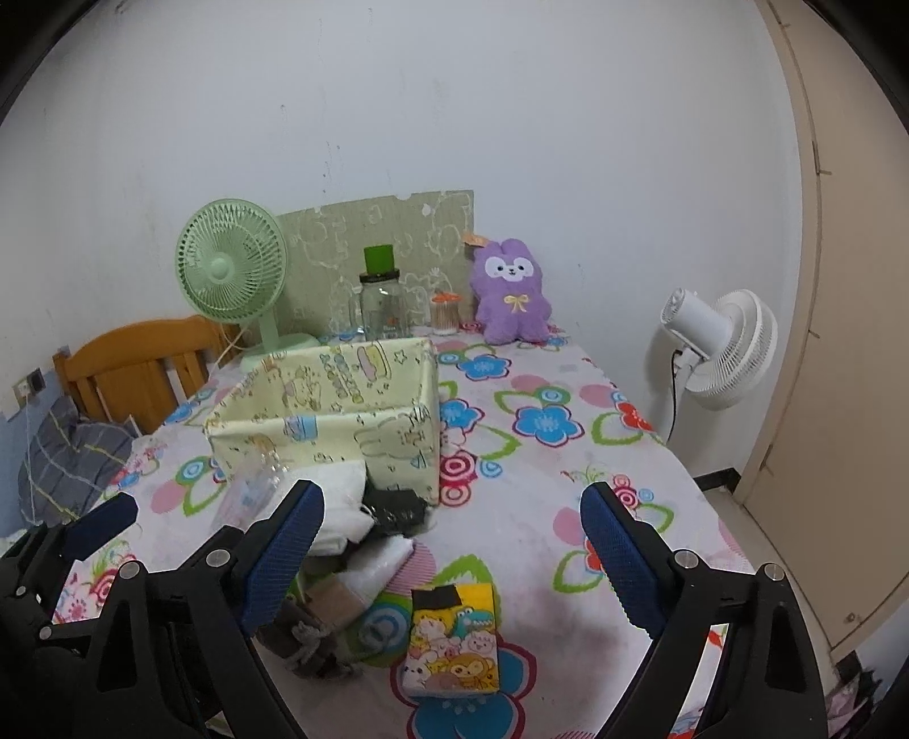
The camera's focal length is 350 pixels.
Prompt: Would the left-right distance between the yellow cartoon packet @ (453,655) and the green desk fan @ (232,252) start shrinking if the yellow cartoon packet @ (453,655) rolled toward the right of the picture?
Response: no

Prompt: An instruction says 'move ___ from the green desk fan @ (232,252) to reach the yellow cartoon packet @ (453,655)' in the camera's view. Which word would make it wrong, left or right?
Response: left

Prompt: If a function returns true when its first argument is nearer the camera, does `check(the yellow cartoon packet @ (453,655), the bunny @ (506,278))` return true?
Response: yes

